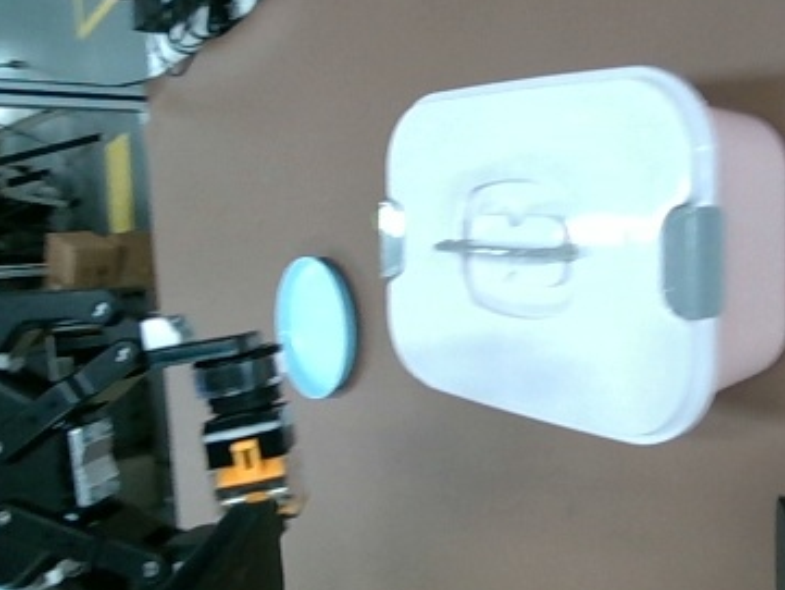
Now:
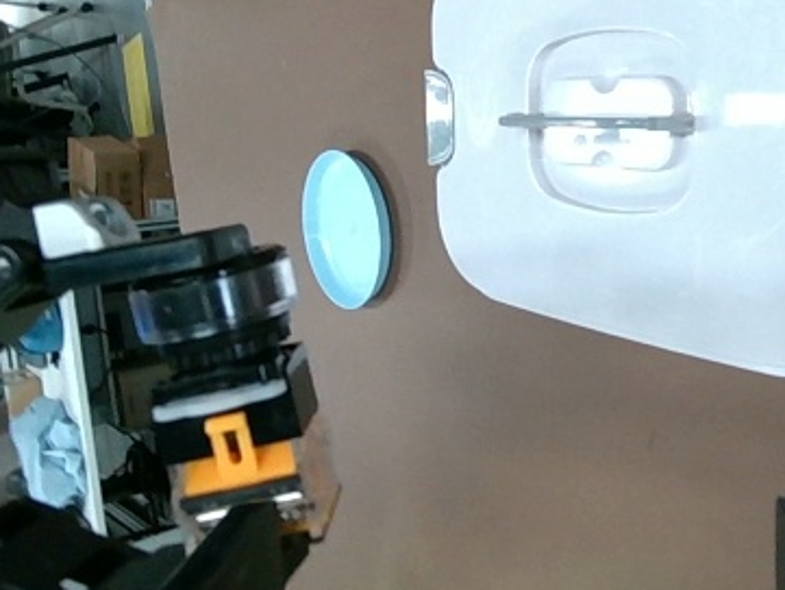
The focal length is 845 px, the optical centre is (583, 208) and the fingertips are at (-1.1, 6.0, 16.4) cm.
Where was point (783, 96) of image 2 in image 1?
[633, 236]
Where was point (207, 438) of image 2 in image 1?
[231, 454]
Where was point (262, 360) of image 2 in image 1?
[265, 409]
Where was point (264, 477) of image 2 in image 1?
[265, 477]
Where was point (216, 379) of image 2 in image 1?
[239, 419]
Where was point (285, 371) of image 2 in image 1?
[279, 416]
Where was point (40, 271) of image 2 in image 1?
[144, 357]
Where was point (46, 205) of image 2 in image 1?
[148, 318]
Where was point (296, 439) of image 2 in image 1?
[284, 456]
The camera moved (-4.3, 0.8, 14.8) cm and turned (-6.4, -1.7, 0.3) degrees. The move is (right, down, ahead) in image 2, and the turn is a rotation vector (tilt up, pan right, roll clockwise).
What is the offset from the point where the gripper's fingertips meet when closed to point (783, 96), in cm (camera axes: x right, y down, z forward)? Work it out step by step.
Match in image 1: (633, 236)
Lens distortion: small
Without the rotation = (633, 236) rotated by (6.4, 1.7, -0.3) degrees = (658, 141)
Parallax in x = 658 - 783 = -125 px
Pixels from centre = 658 - 583 = 75 px
Depth = (focal length · move right - pixels from centre · move ahead) / parallax = (845 · (-4.3) - 75 · 14.8) / (-125) = (-3633.5 - 1110) / (-125) = -4743.5 / (-125) = 37.9 cm
Right of the camera = (x - centre x) · depth / focal length = (783 - 583) · 37.9 / 845 = 9.0 cm
Down from the camera = (y - centre y) · depth / focal length = (96 - 208) · 37.9 / 845 = -5.0 cm
From the fingertips = (right, down, depth) - fingertips = (9.0, -5.0, 37.9) - (-1.1, 6.0, 16.4) = (10.1, -11.0, 21.5) cm
Between the fingers? no
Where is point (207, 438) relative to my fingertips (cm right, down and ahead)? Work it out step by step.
Match in image 1: (231, 454)
Lens distortion: small
Without the rotation = (231, 454) rotated by (6.4, 1.7, -0.3) degrees = (270, 354)
Parallax in y = 354 - 438 = -84 px
Pixels from centre = 354 - 208 = 146 px
Depth = (focal length · move down - pixels from centre · move ahead) / parallax = (845 · 0.8 - 146 · 14.8) / (-84) = (676 - 2160.8) / (-84) = -1484.8 / (-84) = 17.7 cm
Right of the camera = (x - centre x) · depth / focal length = (207 - 583) · 17.7 / 845 = -7.9 cm
Down from the camera = (y - centre y) · depth / focal length = (438 - 208) · 17.7 / 845 = 4.8 cm
From the fingertips = (right, down, depth) - fingertips = (-7.9, 4.8, 17.7) - (-1.1, 6.0, 16.4) = (-6.8, -1.2, 1.3) cm
Between the fingers? no
